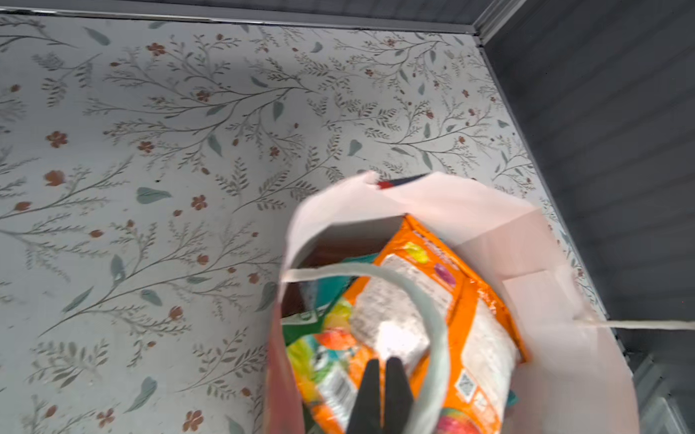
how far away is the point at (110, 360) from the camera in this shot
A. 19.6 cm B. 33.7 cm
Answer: B
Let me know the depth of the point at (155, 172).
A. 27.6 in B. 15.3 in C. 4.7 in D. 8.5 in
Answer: B
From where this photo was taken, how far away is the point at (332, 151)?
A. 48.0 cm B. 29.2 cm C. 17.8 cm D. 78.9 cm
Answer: A
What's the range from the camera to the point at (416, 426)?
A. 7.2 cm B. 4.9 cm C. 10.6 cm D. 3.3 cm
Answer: A
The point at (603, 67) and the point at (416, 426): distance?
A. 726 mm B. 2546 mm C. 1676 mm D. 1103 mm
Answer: A
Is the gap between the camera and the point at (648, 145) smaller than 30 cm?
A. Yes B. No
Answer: B
